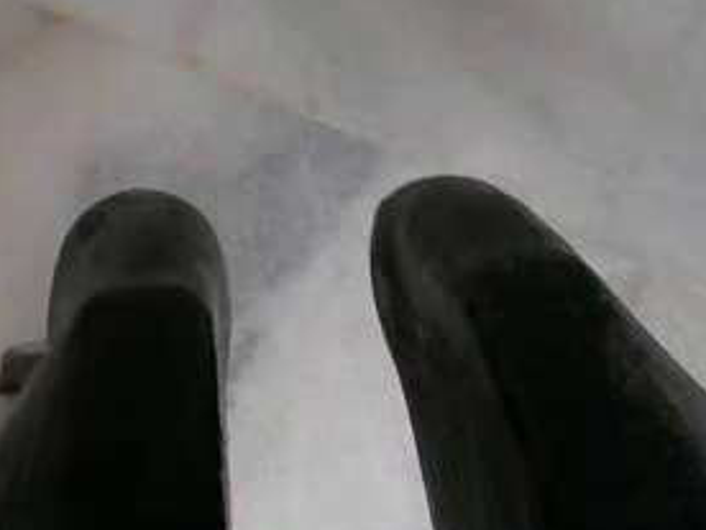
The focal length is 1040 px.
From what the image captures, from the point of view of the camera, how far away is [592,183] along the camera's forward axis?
668mm

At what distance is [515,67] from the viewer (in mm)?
656

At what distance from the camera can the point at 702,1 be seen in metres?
0.671

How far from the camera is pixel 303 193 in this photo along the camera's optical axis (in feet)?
2.103

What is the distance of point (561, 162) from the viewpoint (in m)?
0.665

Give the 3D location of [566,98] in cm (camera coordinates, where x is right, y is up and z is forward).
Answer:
(13.0, 10.4, 66.2)

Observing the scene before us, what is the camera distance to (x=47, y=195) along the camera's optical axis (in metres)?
0.617

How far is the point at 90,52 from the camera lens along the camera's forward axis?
61.4 cm

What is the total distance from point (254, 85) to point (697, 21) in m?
0.277

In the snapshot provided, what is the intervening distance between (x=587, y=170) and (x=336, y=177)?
0.155 metres

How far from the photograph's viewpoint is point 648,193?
67.2cm

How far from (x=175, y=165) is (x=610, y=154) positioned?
10.61 inches

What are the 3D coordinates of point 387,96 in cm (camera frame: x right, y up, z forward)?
(2.1, 10.5, 64.4)

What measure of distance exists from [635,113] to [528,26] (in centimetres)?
8.6

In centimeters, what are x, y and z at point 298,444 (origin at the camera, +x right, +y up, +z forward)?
(-3.5, -10.9, 64.5)

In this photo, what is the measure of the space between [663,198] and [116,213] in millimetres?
610

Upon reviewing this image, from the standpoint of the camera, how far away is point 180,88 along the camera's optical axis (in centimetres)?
62.4

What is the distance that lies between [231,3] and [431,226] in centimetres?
56.4
